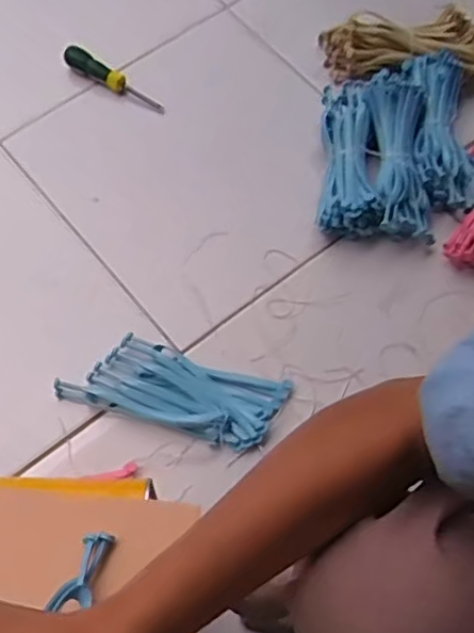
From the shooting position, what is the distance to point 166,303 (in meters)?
0.776

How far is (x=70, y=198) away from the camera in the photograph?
83.9 cm

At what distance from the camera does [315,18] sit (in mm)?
1177

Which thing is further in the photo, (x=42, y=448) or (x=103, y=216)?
(x=103, y=216)

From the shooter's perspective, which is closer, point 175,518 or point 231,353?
point 175,518

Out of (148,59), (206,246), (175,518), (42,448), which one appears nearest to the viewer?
(175,518)

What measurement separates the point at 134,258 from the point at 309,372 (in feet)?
0.843

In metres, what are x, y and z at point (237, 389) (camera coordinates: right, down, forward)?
(0.000, 0.083, 0.731)

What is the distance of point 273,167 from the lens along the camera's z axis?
97.2 cm

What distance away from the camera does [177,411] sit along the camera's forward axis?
0.714 metres

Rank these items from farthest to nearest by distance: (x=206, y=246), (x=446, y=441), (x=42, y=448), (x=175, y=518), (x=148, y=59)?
(x=148, y=59) → (x=206, y=246) → (x=42, y=448) → (x=175, y=518) → (x=446, y=441)

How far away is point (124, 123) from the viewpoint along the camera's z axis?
3.000 ft

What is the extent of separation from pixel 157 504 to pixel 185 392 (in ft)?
0.928

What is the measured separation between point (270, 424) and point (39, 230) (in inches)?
14.64

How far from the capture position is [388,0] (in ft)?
3.972

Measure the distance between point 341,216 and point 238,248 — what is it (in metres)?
0.127

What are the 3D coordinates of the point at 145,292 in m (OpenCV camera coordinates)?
(-0.110, -0.027, 0.788)

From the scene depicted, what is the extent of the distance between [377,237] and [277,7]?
510mm

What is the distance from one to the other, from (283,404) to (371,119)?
37.1 cm

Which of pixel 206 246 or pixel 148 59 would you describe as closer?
pixel 206 246

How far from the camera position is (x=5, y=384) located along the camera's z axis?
732mm

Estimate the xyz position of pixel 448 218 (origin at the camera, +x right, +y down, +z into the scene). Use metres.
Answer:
(0.265, -0.119, 0.850)

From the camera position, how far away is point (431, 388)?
0.306 m
